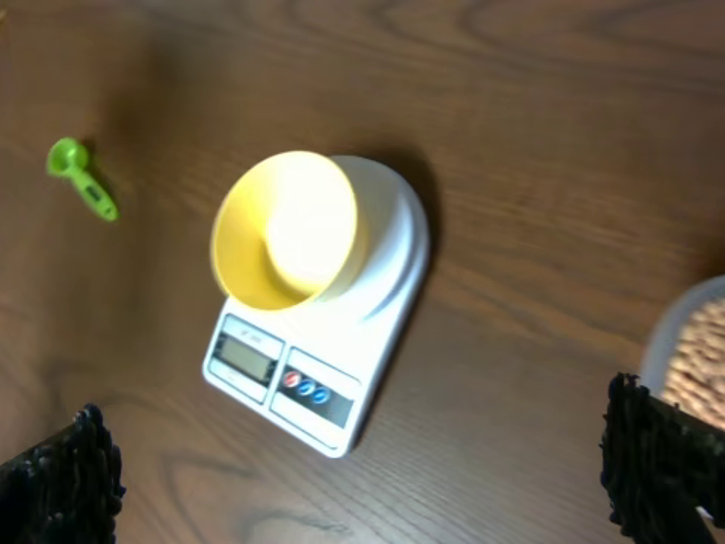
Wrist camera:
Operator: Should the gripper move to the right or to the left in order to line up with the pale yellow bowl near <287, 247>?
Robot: Left.
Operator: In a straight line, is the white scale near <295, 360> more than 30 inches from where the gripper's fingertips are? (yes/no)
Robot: No.
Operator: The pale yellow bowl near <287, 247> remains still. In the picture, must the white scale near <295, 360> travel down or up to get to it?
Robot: Up.
